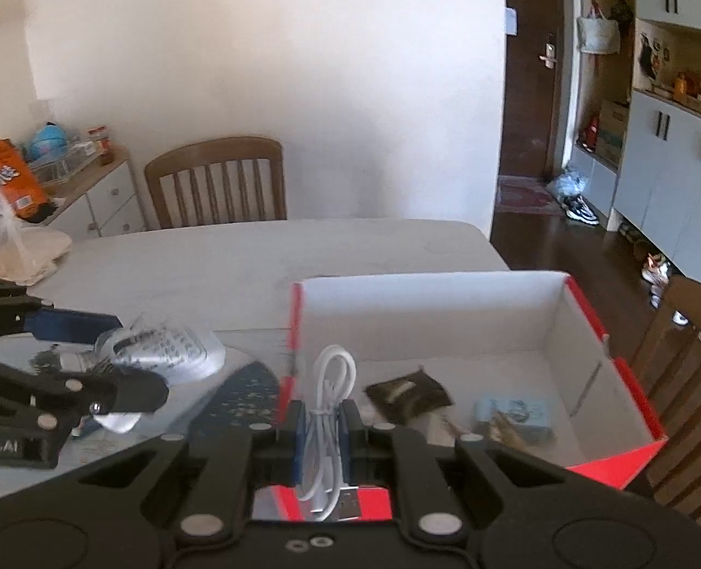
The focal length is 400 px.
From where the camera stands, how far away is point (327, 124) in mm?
1195

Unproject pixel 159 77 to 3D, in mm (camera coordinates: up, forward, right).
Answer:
(672, 1061, -587)

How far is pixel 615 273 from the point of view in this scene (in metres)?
1.880

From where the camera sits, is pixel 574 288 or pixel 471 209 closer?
pixel 574 288

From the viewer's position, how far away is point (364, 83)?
3.686ft

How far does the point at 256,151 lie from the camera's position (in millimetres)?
1155

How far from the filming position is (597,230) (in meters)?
2.281

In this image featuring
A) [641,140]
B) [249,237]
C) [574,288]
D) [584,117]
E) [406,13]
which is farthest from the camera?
[584,117]

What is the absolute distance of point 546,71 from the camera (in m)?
2.400

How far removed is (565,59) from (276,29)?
230.0 centimetres

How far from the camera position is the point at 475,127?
120.4cm

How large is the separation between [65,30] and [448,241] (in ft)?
4.542

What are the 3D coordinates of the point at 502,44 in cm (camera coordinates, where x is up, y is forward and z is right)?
(75.4, 103.6, 48.1)

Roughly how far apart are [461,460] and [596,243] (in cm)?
256.4

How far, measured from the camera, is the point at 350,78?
3.651 ft

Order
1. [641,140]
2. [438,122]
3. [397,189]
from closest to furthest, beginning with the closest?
[438,122] < [397,189] < [641,140]

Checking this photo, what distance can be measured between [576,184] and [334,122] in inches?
82.10

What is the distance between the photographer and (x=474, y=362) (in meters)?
0.412

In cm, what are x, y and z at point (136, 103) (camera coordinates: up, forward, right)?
(61.1, 109.8, -68.5)

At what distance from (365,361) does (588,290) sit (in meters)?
1.791

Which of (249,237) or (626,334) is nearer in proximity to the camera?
(249,237)

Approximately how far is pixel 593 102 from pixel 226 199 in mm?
2555

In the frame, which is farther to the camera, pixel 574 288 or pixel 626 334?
pixel 626 334
